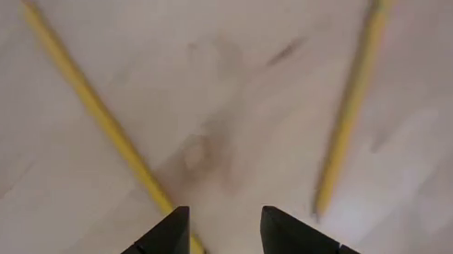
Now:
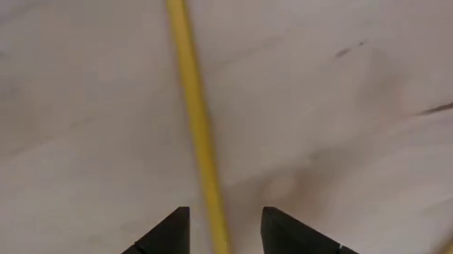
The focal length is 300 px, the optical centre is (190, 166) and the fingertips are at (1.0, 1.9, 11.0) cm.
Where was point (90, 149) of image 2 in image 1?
[45, 179]
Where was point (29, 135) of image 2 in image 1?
out of view
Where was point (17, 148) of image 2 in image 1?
out of view
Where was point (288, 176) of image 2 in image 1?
[196, 144]
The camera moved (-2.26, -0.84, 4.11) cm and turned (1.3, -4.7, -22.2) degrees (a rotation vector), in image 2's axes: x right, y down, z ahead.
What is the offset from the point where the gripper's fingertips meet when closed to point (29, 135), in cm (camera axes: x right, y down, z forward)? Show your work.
In image 1: out of view, so can't triangulate
Estimated depth ≈ 12.5 cm
Right of the camera = (x − centre x) × depth / focal length = (29 − 190) × 12.5 / 300 = -6.7 cm
Down from the camera = (y − centre y) × depth / focal length = (135 − 166) × 12.5 / 300 = -1.3 cm
Offset = (right, down, depth) − fingertips = (-6.7, -1.3, 12.5) − (1.0, 1.9, 11.0) = (-7.7, -3.2, 1.5) cm
Between the fingers? no
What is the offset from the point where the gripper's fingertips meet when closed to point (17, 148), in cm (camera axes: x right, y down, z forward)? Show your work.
In image 1: out of view, so can't triangulate
Estimated depth ≈ 12.6 cm
Right of the camera = (x − centre x) × depth / focal length = (17 − 190) × 12.6 / 300 = -7.3 cm
Down from the camera = (y − centre y) × depth / focal length = (148 − 166) × 12.6 / 300 = -0.8 cm
Offset = (right, down, depth) − fingertips = (-7.3, -0.8, 12.6) − (1.0, 1.9, 11.0) = (-8.3, -2.7, 1.6) cm
Between the fingers? no
